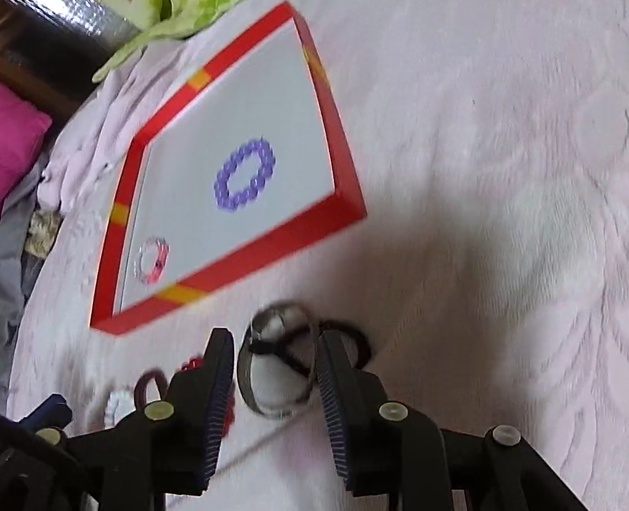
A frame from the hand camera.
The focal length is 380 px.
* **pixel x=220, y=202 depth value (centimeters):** 28.1
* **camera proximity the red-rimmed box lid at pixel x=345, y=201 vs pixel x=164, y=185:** red-rimmed box lid at pixel x=345, y=201
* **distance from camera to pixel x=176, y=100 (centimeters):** 39.8
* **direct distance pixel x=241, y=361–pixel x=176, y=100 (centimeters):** 32.9
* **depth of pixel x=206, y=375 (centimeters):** 9.5
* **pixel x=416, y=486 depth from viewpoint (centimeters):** 6.0
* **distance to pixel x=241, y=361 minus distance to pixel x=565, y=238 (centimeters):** 7.9
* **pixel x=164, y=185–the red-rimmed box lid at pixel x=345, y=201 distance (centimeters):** 24.4
